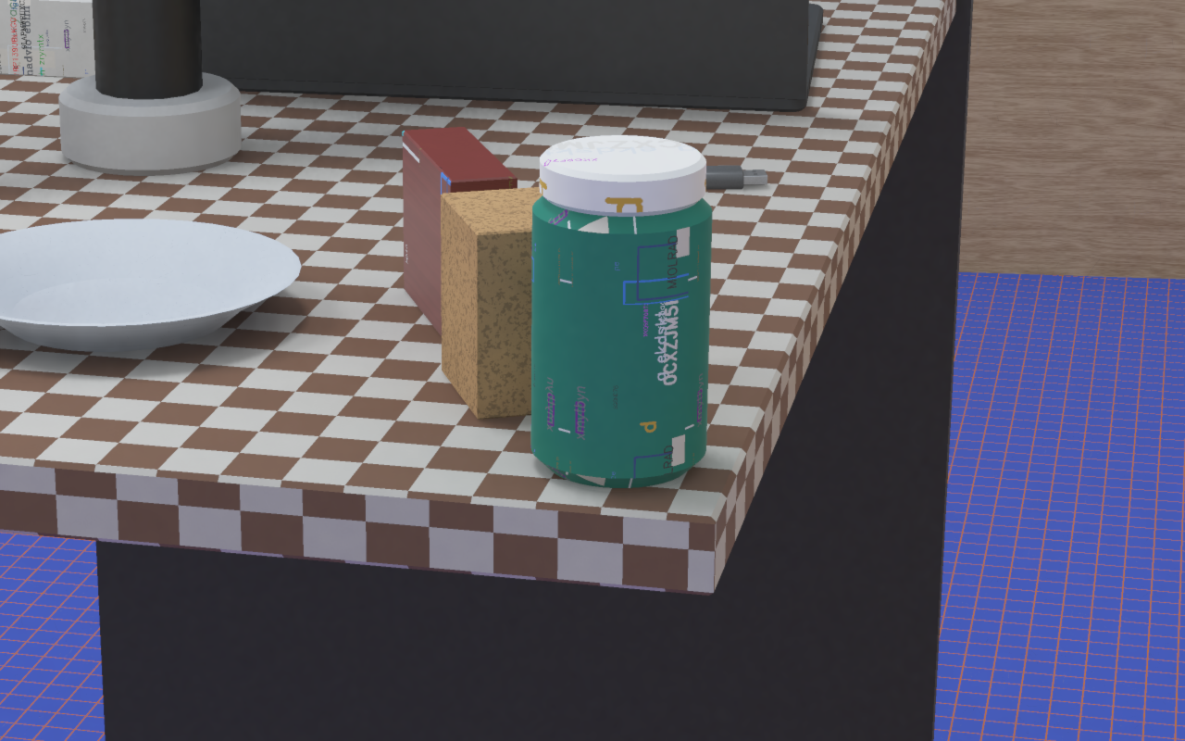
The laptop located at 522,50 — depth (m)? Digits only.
1.6
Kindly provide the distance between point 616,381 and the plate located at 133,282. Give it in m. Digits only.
0.3
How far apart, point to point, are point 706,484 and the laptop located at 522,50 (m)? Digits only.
0.6
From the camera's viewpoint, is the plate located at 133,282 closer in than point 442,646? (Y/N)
Y
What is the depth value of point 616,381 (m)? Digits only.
1.0
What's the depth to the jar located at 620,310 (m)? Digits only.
1.0
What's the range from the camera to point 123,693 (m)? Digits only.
2.3
